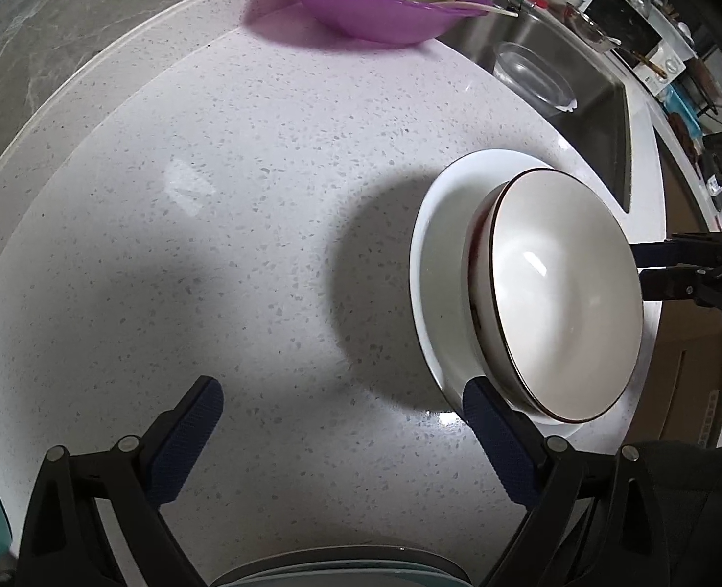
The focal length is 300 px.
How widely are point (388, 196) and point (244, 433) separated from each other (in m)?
0.163

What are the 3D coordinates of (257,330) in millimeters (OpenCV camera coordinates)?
(-55, 20, 152)

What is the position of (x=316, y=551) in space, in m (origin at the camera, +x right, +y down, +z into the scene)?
(-0.024, 0.152, 0.128)

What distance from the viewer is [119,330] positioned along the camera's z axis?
136 millimetres

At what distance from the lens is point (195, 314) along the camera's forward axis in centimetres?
14.8

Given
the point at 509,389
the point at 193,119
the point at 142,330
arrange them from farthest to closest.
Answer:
the point at 193,119 > the point at 142,330 > the point at 509,389

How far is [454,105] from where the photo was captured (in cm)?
21.6

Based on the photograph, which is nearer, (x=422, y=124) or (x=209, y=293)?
(x=209, y=293)

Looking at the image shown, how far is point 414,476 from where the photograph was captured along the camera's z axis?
0.150 m

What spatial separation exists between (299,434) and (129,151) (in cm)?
23.1

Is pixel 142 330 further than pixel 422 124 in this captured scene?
No

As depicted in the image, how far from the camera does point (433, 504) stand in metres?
0.147

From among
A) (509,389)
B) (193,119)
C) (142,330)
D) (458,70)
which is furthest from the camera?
(458,70)

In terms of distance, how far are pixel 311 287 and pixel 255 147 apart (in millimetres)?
103

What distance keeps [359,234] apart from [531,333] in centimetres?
12.1

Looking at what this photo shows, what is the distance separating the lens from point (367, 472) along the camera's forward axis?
14.6 centimetres

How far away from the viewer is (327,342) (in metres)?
0.158

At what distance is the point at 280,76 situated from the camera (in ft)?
0.632

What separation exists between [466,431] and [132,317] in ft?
0.692

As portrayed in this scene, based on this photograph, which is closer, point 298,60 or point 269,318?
point 269,318

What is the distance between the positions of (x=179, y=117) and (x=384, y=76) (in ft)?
0.563

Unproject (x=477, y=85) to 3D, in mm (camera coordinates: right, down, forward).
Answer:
(119, -207, 232)

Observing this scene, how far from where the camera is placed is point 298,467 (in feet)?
0.461
